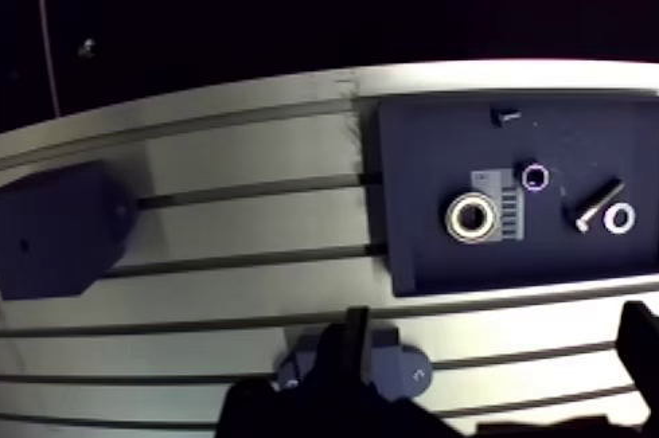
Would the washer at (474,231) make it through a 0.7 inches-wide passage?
no
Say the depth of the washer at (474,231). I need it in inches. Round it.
around 13 inches
